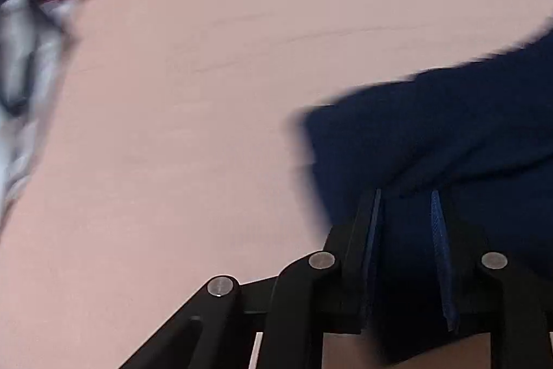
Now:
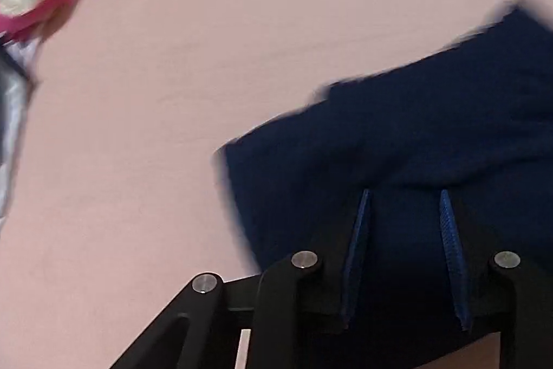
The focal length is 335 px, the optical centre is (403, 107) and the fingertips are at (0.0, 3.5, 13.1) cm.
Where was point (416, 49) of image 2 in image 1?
[475, 44]
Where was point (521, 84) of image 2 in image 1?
out of view
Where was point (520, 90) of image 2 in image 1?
out of view
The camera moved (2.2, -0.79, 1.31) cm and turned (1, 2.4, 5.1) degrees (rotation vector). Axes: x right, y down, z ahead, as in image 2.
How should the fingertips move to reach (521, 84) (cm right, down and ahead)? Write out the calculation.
Match in image 1: out of view, so can't triangulate
Depth: about 15.4 cm
Right of the camera: about 5.7 cm
Down from the camera: about -1.1 cm
From the fingertips = (right, down, depth) - fingertips = (5.7, -1.1, 15.4) - (0.0, 3.5, 13.1) = (5.7, -4.6, 2.3) cm
Between the fingers? no
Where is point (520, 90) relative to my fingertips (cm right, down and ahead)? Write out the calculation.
Match in image 1: out of view, so can't triangulate
Depth: about 15.2 cm
Right of the camera: about 5.5 cm
Down from the camera: about -0.8 cm
From the fingertips = (right, down, depth) - fingertips = (5.5, -0.8, 15.2) - (0.0, 3.5, 13.1) = (5.5, -4.3, 2.1) cm
Between the fingers? no
